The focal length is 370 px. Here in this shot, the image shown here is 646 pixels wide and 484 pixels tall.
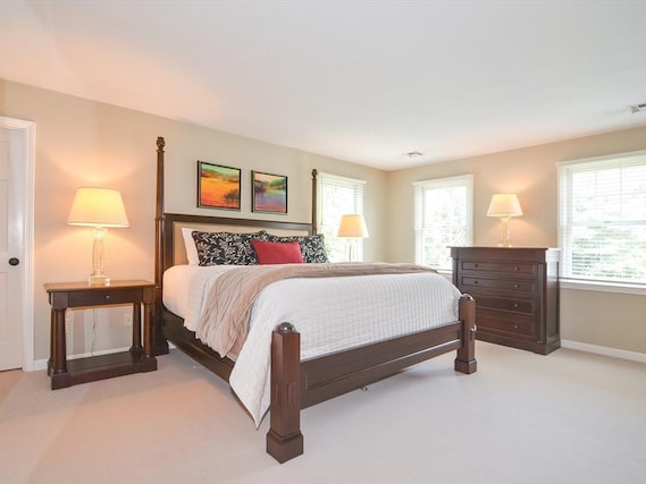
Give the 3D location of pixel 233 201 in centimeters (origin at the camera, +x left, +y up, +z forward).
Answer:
(103, 47, 429)

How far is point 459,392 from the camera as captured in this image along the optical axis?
2.66m

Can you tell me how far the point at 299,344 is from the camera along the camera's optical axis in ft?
6.23

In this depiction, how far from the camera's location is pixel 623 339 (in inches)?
143

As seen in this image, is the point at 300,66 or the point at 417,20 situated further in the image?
the point at 300,66

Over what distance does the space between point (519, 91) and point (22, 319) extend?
4.53 m

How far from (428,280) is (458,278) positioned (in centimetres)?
178

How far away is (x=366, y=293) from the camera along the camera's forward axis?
240cm

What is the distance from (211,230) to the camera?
411 cm

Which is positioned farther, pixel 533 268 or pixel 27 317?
pixel 533 268

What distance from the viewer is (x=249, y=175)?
175 inches

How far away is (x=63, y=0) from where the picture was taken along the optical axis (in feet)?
6.56

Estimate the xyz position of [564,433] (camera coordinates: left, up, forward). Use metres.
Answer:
(-1.40, -1.11, 2.07)

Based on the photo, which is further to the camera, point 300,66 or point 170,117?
point 170,117

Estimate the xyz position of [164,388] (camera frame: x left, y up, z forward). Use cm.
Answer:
(119, -110, 279)

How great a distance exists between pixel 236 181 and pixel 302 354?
9.16 ft

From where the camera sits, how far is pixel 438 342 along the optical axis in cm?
285

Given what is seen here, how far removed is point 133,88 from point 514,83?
3.07 metres

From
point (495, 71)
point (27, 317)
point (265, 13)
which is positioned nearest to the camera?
point (265, 13)

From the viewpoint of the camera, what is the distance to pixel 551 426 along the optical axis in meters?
2.15

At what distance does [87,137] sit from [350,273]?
270cm

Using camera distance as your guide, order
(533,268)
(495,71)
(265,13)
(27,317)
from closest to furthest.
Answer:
(265,13) < (495,71) < (27,317) < (533,268)

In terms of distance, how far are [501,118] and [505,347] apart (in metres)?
2.42
